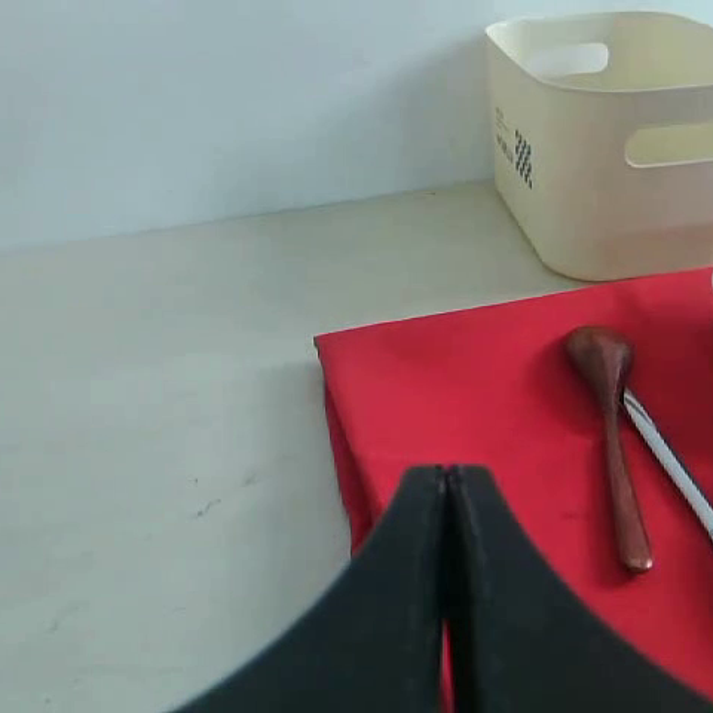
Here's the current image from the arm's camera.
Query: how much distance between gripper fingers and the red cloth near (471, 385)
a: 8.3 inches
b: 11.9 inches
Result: b
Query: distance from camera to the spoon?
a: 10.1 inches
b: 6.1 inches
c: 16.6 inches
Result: c
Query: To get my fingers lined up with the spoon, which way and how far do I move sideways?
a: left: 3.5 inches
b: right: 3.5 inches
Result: b
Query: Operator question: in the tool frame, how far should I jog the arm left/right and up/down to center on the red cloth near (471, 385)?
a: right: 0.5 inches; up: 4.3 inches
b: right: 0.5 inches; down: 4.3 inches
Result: b
